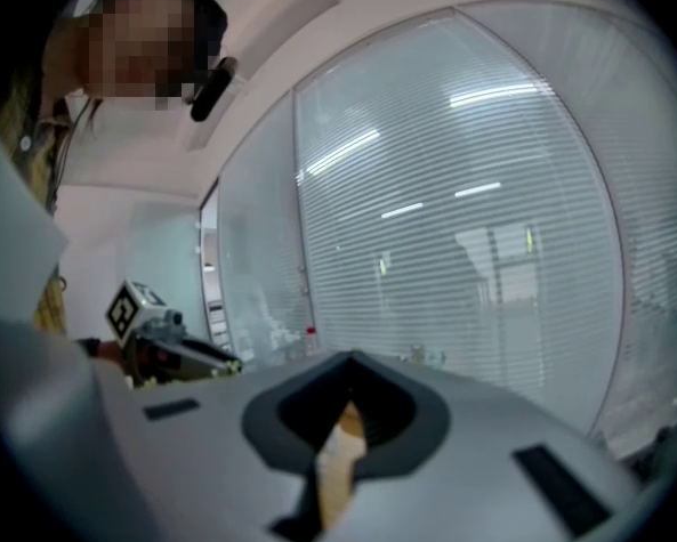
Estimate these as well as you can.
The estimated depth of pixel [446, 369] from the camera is 420 millimetres.
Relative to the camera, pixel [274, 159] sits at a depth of 873 millimetres.
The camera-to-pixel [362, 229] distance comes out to 577 millimetres.
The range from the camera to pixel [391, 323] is 528 millimetres.
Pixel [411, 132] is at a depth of 449 millimetres.
